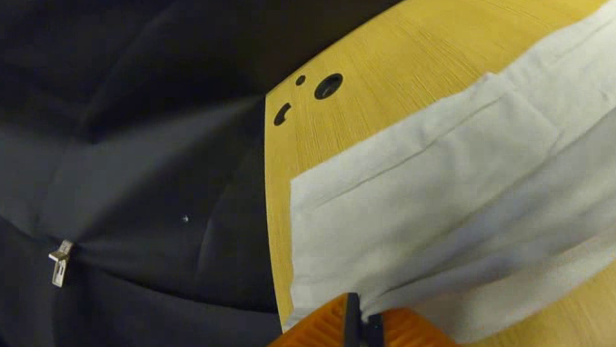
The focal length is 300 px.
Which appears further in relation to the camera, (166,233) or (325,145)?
(166,233)

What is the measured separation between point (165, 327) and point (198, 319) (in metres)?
0.07

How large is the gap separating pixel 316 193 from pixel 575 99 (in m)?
0.28

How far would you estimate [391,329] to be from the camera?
10.6cm

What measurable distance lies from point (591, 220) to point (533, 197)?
0.04 meters

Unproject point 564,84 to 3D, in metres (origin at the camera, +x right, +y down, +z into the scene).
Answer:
(0.212, -0.087, 0.163)

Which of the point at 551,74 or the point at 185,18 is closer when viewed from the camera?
the point at 551,74

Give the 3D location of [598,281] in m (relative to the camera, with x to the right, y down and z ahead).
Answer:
(0.175, 0.082, 0.100)

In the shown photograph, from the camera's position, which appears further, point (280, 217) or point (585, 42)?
point (280, 217)

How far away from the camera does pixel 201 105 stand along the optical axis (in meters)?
0.54

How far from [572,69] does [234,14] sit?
0.48 meters

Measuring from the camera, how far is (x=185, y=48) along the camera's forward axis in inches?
17.32

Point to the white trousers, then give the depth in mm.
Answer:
[514, 173], 172 mm

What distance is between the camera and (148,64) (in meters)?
0.44

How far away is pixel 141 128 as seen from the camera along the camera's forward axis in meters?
0.50

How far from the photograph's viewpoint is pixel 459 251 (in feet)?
0.54

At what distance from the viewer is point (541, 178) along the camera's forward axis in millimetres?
148

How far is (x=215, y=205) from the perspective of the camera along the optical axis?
21.80 inches
